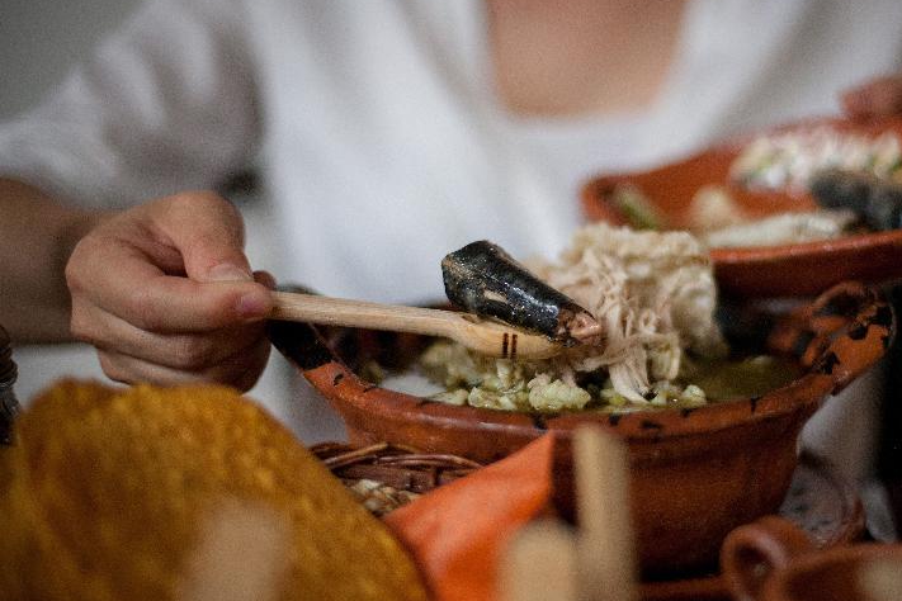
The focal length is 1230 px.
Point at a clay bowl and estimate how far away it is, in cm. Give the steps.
Location: (660, 446)
Edge pixels: (345, 421), (858, 375)
Apparent size = sqrt((858 - 345)**2 + (421 - 375)**2) = 515 px
Real size ~ 22.4 cm
Distance = focal length * real size / apparent size = 1230 * 22.4 / 515 = 53.5 cm
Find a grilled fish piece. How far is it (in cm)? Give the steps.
Location: (514, 294)
Edge pixels: (443, 259), (601, 337)
Apparent size = sqrt((601 - 443)**2 + (337 - 259)**2) = 176 px
Real size ~ 8.2 cm
Distance = focal length * real size / apparent size = 1230 * 8.2 / 176 = 57.3 cm
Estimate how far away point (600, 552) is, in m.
0.377
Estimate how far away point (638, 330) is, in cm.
60.8
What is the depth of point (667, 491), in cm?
52.2
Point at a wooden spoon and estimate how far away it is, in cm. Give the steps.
Location: (414, 325)
Edge pixels: (274, 299), (563, 348)
Apparent size = sqrt((563 - 274)**2 + (348 - 299)**2) = 293 px
Real size ~ 13.7 cm
Distance = focal length * real size / apparent size = 1230 * 13.7 / 293 = 57.5 cm
